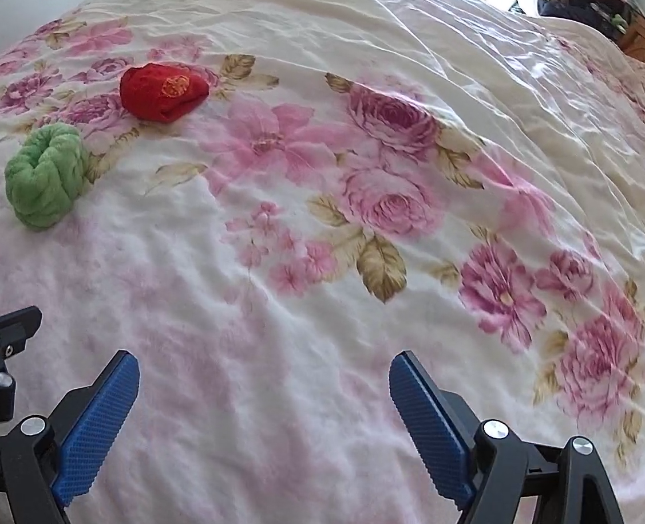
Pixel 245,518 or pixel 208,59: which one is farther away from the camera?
pixel 208,59
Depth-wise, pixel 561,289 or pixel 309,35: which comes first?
pixel 561,289
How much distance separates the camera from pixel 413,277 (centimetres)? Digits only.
26.3
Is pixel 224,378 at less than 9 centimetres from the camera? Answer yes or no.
no
